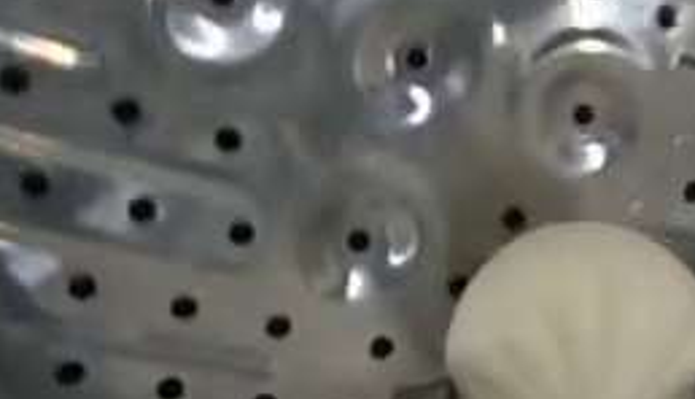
**Say the depth of the perforated tray seen at (216, 87). Reply in plain English.**
Its depth is about 9.0 in.

**How far back from the lens is pixel (259, 133)? Reply in plain English.**
About 9.1 in.

**distance camera pixel (653, 128)
Reply in plain English.**
The camera is 9.2 in from pixel (653, 128).

**How far does the camera sit from pixel (114, 101)? Reply in plain English.**
Around 8.9 in.

**How far from the camera would you say pixel (111, 36) is? Reply in plain English.**
Close to 8.8 in.

